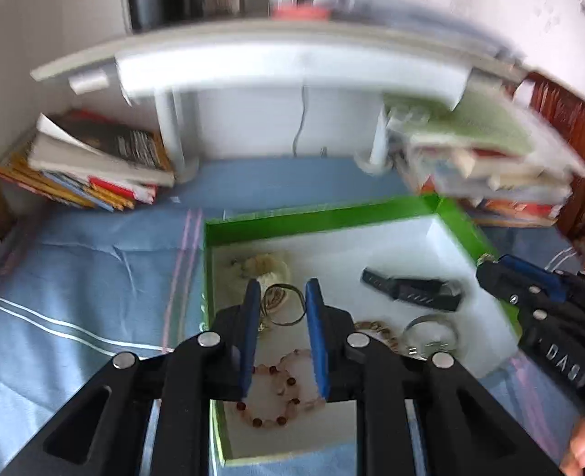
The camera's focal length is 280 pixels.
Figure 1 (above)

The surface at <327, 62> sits 14.7 centimetres from the camera.
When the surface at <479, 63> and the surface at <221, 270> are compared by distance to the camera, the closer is the surface at <479, 63>.
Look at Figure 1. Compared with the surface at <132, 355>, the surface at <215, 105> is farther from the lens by 36.2 centimetres.
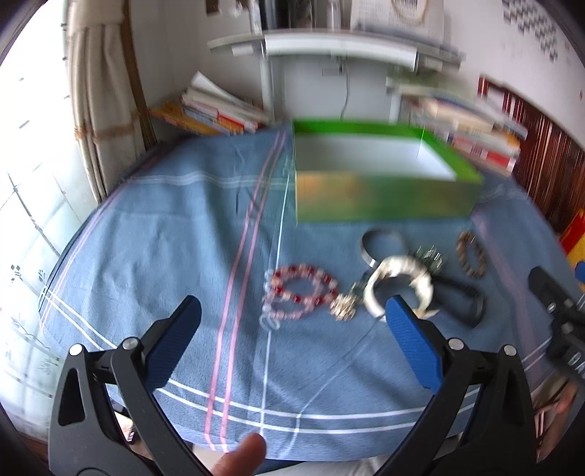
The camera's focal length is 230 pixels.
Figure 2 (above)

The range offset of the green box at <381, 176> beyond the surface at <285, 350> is 5.3 centimetres.
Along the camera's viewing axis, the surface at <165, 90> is 48.8 centimetres out.
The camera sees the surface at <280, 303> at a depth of 21.0 centimetres.
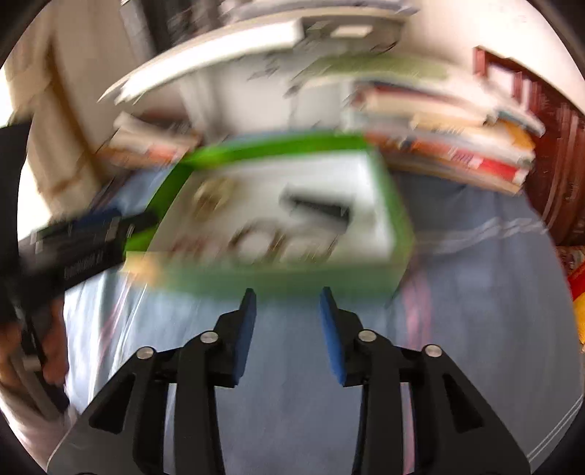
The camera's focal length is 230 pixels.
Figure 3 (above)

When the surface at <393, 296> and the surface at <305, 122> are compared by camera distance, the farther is the surface at <305, 122>.
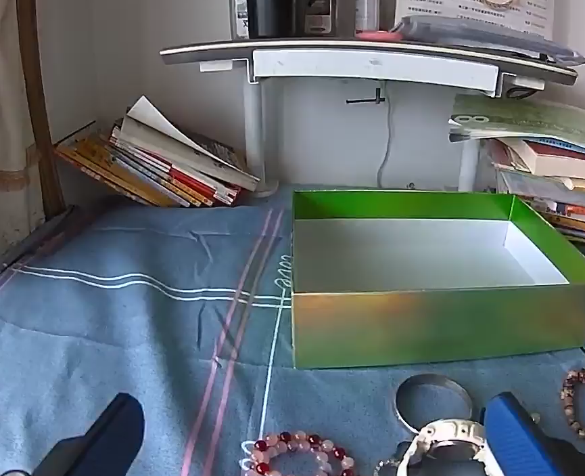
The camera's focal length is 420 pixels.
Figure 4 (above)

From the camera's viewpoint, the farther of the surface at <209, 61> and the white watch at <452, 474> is the surface at <209, 61>.
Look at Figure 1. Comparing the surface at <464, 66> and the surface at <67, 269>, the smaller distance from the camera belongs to the surface at <464, 66>.
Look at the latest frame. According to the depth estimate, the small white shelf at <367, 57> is 37.3 centimetres from the camera.
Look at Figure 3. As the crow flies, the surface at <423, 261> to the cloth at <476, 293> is 7.3 centimetres.
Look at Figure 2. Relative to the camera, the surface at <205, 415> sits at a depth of 13.1 centimetres.
